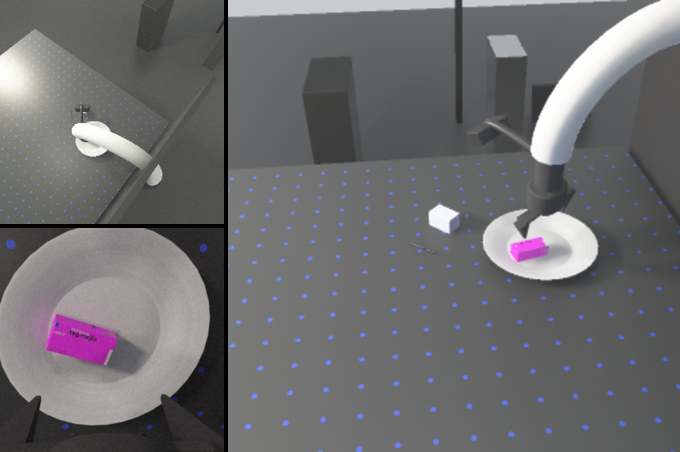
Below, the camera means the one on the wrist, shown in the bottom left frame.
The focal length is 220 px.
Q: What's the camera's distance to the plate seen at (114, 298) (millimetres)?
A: About 214 millimetres
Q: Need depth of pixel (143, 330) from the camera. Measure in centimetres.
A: About 23.5 centimetres
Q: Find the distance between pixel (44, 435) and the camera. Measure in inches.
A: About 10.5 inches
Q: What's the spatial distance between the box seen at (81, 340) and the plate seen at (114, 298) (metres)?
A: About 0.053 metres
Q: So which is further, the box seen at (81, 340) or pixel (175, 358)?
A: Pixel (175, 358)
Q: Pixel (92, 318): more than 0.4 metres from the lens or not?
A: No
